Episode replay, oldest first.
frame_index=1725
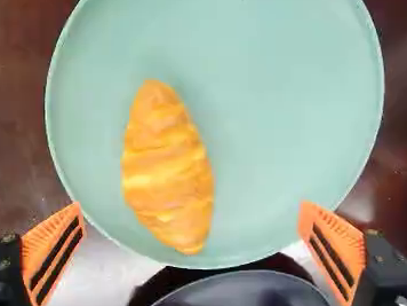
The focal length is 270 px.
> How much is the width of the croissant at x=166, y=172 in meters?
0.063
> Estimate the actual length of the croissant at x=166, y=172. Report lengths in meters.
0.121
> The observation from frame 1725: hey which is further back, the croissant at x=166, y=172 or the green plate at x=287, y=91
green plate
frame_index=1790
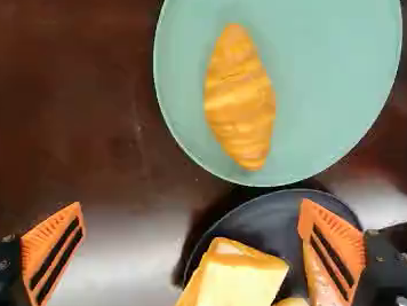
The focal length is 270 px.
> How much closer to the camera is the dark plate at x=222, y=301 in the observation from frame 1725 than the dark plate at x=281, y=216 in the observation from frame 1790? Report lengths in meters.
0.058
